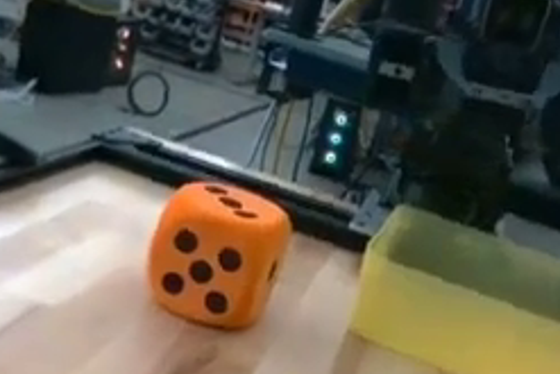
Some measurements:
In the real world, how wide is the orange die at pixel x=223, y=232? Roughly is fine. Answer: 9 cm
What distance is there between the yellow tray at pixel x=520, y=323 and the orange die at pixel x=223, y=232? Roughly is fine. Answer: 22 cm
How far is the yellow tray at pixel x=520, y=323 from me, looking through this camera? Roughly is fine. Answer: 52 cm
